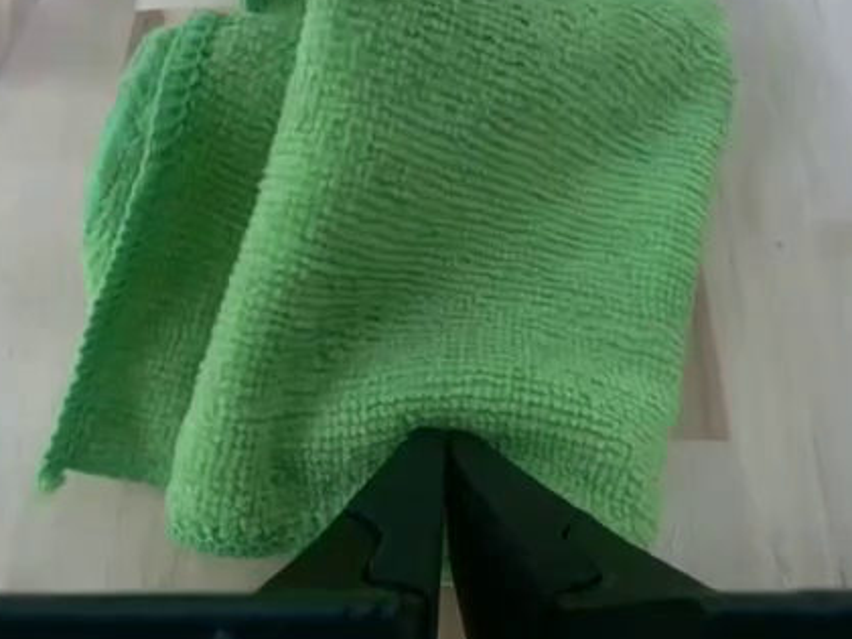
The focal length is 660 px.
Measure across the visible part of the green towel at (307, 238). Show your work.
Actual span ≈ 11.0 cm
Edges: (90, 201), (690, 304)
Span in the image = √((690 - 90)² + (304 - 201)²) = 609 px
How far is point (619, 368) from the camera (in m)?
0.110
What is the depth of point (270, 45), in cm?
11.8
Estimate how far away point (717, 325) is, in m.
0.127
